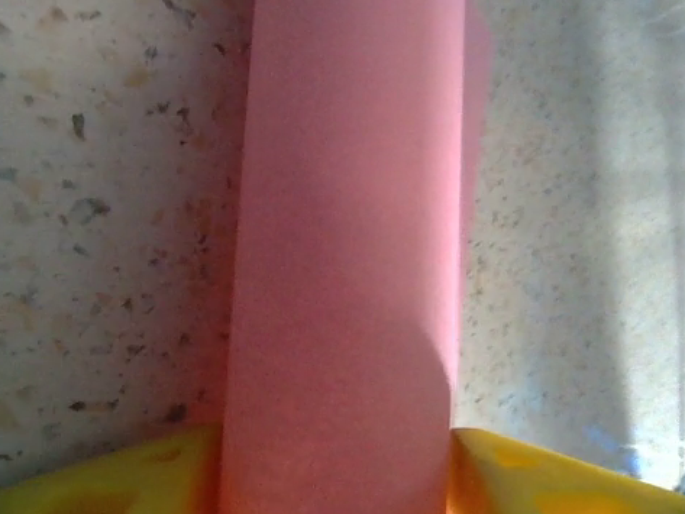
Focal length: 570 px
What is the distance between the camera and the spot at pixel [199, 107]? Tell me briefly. Estimated at 9.4 centimetres.
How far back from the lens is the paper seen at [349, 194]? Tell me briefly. Approximately 7.8 centimetres.
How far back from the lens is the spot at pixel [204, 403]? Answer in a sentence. I'd say 9.8 centimetres.
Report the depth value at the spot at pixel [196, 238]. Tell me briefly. Looks like 9.5 centimetres.
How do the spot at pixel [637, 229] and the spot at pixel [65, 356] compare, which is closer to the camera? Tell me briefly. Going with the spot at pixel [65, 356].
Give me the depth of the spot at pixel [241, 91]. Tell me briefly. Maybe 10.0 centimetres.
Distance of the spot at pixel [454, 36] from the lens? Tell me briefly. Maybe 8.9 centimetres.
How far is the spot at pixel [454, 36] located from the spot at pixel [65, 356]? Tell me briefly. Roughly 7.6 centimetres.
